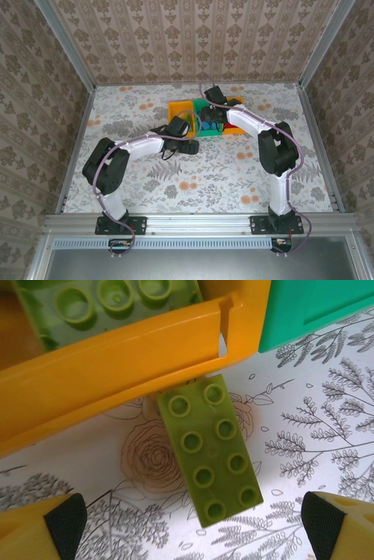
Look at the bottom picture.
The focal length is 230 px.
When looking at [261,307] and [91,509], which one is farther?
[91,509]

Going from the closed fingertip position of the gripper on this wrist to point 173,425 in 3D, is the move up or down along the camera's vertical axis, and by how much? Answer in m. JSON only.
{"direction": "up", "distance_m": 0.032}

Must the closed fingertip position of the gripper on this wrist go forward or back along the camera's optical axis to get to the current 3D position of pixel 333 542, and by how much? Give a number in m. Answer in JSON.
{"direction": "back", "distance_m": 0.020}

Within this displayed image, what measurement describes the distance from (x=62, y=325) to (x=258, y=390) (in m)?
0.10

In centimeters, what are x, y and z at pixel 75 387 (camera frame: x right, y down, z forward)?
(-3.7, -1.1, 7.4)

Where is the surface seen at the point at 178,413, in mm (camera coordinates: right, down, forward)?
(-4, -3, 98)

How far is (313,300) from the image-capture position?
81mm

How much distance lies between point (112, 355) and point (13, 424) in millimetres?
39

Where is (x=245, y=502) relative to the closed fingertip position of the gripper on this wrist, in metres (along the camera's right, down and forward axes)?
(0.024, 0.003, 0.009)

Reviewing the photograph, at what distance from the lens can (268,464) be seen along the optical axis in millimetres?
127

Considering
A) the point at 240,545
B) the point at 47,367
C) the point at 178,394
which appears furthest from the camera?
the point at 240,545

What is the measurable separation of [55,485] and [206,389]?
3.35 inches

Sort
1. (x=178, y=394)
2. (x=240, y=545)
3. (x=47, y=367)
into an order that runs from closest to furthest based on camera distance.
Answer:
(x=47, y=367) → (x=178, y=394) → (x=240, y=545)

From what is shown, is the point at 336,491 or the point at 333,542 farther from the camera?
the point at 336,491

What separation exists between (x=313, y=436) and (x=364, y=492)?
5.1 cm

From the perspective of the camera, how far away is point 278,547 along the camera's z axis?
0.13 metres

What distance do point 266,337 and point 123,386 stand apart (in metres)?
0.06

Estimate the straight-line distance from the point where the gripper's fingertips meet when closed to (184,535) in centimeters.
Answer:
3.7

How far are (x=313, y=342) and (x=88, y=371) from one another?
0.12 meters

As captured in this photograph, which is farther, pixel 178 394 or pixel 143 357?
pixel 178 394

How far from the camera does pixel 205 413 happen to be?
3.94 inches

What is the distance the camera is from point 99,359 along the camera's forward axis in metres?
0.07

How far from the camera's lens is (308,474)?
0.433 feet

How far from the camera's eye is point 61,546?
78mm

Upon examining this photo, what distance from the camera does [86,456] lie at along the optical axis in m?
0.11

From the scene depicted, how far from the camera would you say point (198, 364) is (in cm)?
8.6

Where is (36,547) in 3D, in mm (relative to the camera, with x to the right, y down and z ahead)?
(-45, 38, 67)
